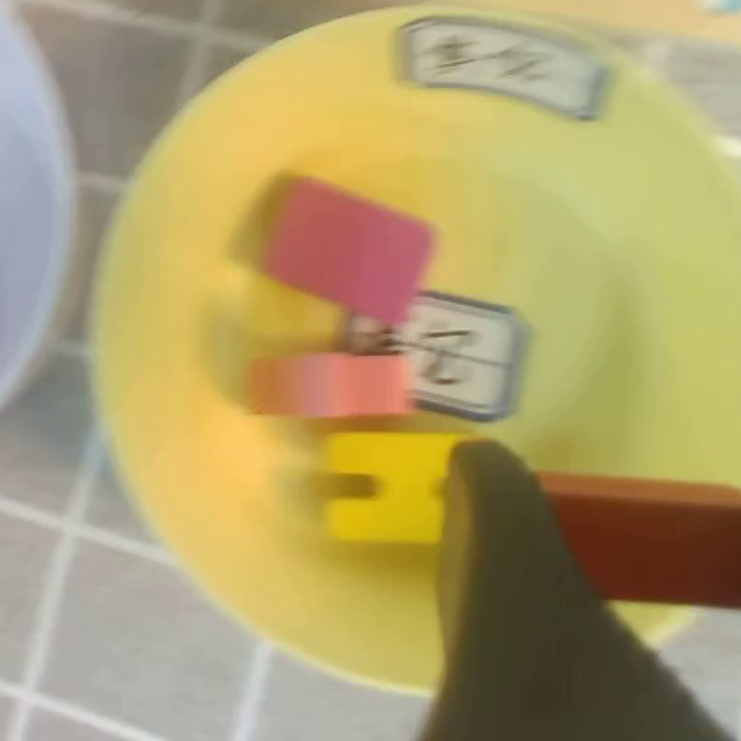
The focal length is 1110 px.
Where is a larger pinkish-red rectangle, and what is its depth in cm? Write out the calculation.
Position in the image: (347, 250)
Opposite edges: (274, 222), (419, 278)
Size in the image = sqrt((419 - 274)^2 + (278 - 222)^2) = 155 px
Physical size: about 3.3 cm
Distance from the camera = focal length * physical size / size in the image = 1110 * 3.3 / 155 = 23.6 cm
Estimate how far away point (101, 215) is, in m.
0.254
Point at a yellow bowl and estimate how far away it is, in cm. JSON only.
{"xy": [604, 222], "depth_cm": 22.7}
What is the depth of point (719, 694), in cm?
22.2
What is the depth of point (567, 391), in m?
0.230
